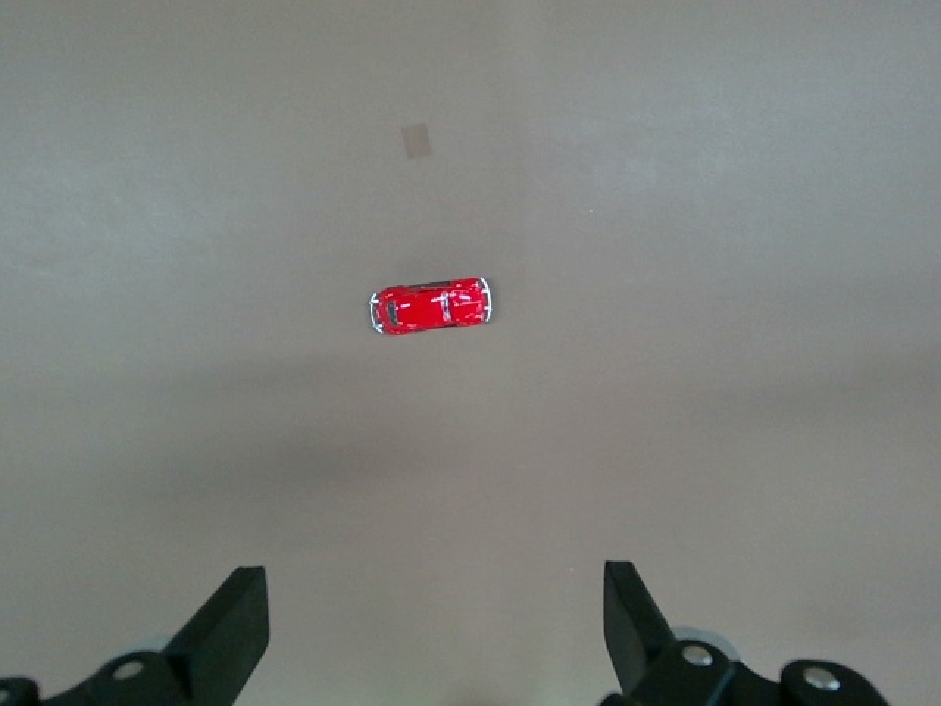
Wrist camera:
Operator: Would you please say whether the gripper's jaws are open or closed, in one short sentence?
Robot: The gripper's jaws are open, with a wide gap between them.
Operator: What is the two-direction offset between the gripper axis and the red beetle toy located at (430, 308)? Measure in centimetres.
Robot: 3.3 cm to the left, 7.7 cm up.
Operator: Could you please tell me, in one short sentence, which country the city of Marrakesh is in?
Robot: Marrakesh is in Morocco.
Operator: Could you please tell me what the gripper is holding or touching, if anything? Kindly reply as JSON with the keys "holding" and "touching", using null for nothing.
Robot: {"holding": null, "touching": null}
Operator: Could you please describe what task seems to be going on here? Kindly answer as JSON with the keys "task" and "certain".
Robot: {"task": "possibly approaching a small red toy car to pick it up", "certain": false}
